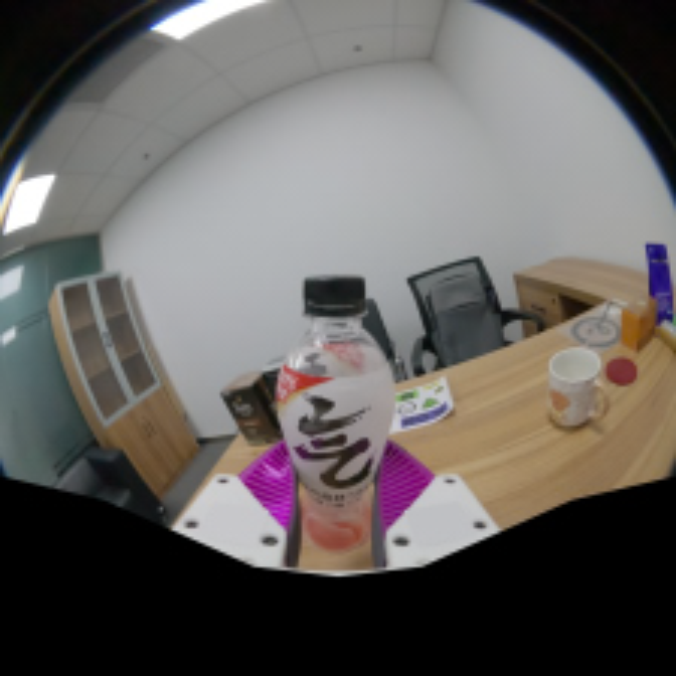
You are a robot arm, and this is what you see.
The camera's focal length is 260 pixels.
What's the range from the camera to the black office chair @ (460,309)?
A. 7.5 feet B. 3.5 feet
B.

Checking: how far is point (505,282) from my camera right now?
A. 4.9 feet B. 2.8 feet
A.

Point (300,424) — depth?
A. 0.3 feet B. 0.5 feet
A.

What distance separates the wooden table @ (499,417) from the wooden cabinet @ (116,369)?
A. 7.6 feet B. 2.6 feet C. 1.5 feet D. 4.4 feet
A.

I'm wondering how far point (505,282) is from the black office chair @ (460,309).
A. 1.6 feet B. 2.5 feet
B.

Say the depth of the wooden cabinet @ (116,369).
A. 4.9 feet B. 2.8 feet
A.

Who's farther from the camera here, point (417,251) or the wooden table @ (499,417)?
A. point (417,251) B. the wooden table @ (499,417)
A.

